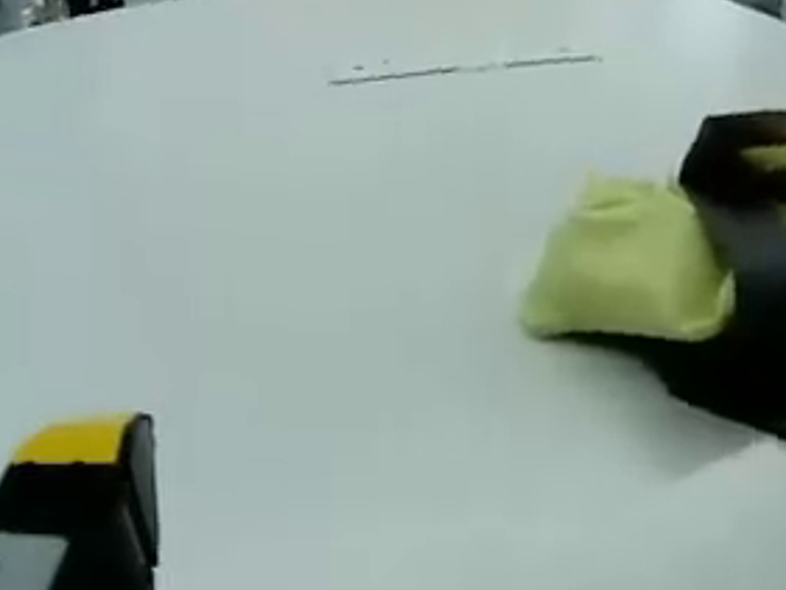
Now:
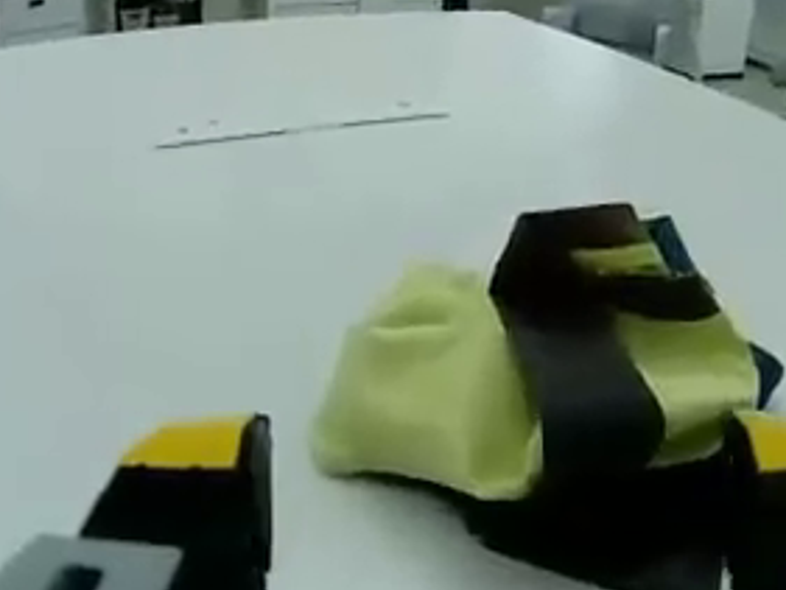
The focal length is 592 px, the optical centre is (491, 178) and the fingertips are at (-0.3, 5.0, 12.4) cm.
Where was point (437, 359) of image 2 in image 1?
[643, 231]
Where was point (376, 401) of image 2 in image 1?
[587, 270]
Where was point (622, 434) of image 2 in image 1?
out of view
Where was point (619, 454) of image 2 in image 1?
[783, 315]
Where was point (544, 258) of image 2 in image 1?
[724, 153]
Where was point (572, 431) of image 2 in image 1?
[756, 280]
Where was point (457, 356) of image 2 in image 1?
[659, 227]
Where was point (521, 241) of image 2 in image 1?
[707, 139]
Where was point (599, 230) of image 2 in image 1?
[766, 131]
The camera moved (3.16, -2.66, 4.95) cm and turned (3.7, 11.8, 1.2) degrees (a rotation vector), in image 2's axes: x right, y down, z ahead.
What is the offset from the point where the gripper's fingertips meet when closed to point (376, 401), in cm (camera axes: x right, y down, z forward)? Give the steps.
Match in image 1: (587, 270)
Lens distortion: too large to triangulate
Depth by eye ≈ 20.4 cm
Right of the camera ≈ -4.2 cm
Down from the camera ≈ 8.2 cm
Offset = (right, down, depth) − fingertips = (-4.2, 8.2, 20.4) − (-0.3, 5.0, 12.4) = (-3.9, 3.2, 8.0) cm
Between the fingers? no
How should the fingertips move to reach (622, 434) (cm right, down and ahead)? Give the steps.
Match in image 1: out of view, so can't triangulate
Depth by eye ≈ 16.8 cm
Right of the camera ≈ 4.1 cm
Down from the camera ≈ 8.0 cm
Offset = (right, down, depth) − fingertips = (4.1, 8.0, 16.8) − (-0.3, 5.0, 12.4) = (4.4, 3.0, 4.4) cm
Between the fingers? no
